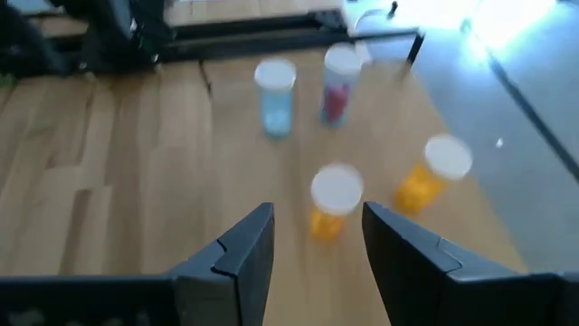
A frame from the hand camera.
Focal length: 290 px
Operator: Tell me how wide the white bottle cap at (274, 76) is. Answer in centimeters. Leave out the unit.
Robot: 2.7
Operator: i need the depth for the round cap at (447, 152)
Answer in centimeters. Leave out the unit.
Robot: 16.3
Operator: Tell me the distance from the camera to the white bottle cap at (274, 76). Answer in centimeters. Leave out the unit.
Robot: 19.2
